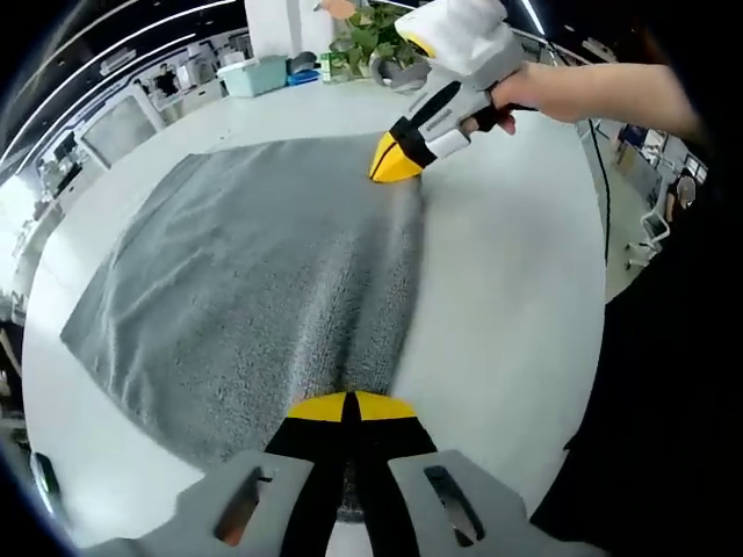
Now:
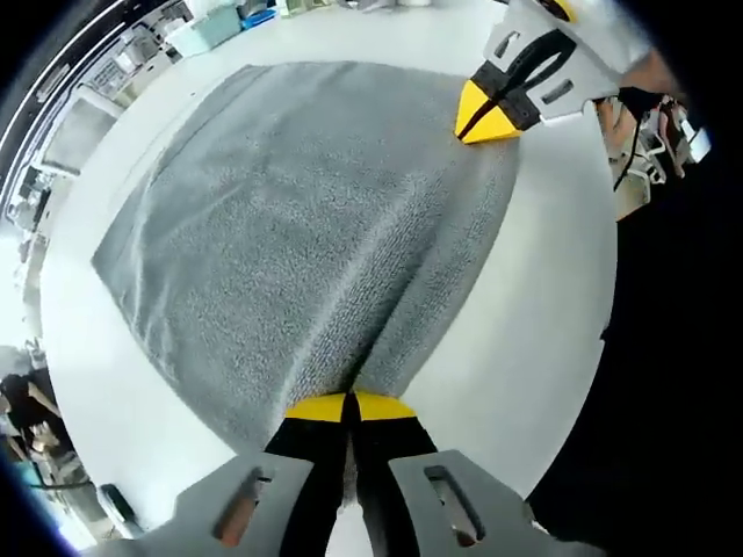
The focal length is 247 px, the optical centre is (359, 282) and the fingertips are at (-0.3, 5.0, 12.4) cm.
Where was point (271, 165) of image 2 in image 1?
[225, 227]
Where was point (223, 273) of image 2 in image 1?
[195, 319]
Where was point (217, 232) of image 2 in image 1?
[186, 287]
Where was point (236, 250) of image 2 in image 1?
[205, 297]
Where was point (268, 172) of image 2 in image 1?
[224, 232]
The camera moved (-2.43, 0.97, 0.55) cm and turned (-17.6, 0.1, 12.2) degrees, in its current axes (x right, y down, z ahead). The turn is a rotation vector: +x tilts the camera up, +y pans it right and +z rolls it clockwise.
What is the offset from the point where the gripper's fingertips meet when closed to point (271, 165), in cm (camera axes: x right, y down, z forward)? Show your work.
In image 1: (225, 227)
Lens distortion: too large to triangulate
Depth by eye ~ 16.0 cm
Right of the camera ~ -6.5 cm
Down from the camera ~ -8.7 cm
Offset = (right, down, depth) - fingertips = (-6.5, -8.7, 16.0) - (-0.3, 5.0, 12.4) = (-6.2, -13.7, 3.6) cm
Would the fingertips close on that exact spot? no
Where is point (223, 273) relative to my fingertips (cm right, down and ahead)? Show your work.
In image 1: (195, 319)
Lens distortion: too large to triangulate
Depth by eye ~ 14.2 cm
Right of the camera ~ -8.8 cm
Down from the camera ~ -0.6 cm
Offset = (right, down, depth) - fingertips = (-8.8, -0.6, 14.2) - (-0.3, 5.0, 12.4) = (-8.5, -5.6, 1.8) cm
Would the fingertips close on that exact spot? no
